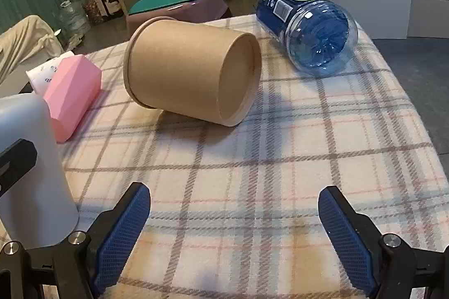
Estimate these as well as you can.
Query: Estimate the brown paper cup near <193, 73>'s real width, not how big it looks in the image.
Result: About 0.073 meters
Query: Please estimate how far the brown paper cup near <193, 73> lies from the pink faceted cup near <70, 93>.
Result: About 0.173 meters
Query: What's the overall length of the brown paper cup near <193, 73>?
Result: About 0.116 meters
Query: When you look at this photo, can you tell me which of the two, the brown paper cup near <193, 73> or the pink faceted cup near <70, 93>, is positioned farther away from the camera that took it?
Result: The pink faceted cup
